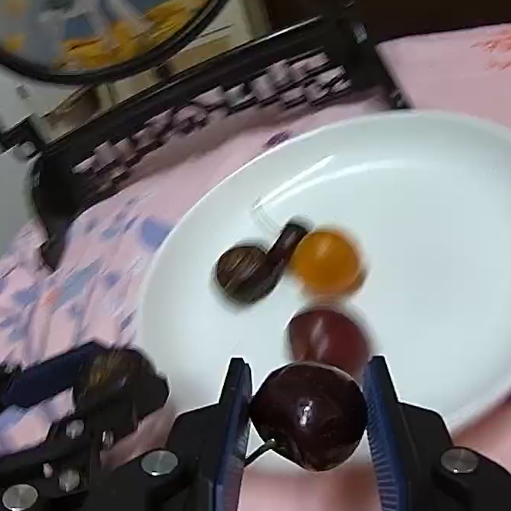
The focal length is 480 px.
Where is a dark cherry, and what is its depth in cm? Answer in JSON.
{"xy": [306, 404], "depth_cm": 10.6}
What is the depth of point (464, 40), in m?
0.46
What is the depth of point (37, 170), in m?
0.43
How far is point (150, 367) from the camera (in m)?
0.19
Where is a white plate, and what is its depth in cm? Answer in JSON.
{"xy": [461, 220], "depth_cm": 27.6}
